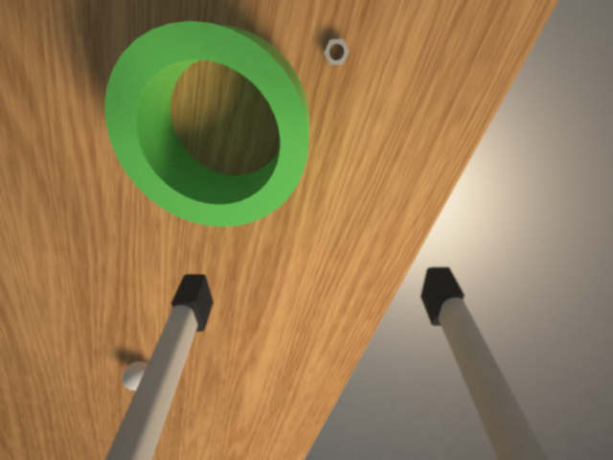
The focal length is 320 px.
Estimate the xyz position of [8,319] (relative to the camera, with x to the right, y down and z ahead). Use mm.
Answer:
(-288, 87, 310)

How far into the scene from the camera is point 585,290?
1.176m

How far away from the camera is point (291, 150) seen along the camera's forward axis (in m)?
0.173

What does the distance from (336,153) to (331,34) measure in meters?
0.071

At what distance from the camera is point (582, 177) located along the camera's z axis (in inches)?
37.58

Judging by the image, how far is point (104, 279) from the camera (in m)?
0.282

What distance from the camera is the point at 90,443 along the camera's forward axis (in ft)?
1.400

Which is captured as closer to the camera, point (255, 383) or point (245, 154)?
point (245, 154)

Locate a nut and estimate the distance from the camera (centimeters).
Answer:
(344, 55), 18.5 centimeters

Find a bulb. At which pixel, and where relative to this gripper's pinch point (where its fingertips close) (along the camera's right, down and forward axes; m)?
[133, 375], offset (-0.175, 0.122, 0.191)

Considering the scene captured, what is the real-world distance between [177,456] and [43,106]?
45.6 cm

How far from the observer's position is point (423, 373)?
4.694 feet

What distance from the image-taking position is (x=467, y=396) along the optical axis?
1.513 m

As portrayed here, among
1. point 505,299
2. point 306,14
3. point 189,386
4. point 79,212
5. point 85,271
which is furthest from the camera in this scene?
point 505,299

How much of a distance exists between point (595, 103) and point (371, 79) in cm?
100.5

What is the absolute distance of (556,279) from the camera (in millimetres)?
1150

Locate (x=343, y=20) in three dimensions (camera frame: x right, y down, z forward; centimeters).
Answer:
(2.1, -11.9, 18.3)

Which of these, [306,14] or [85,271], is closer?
[306,14]

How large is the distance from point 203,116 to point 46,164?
0.403ft
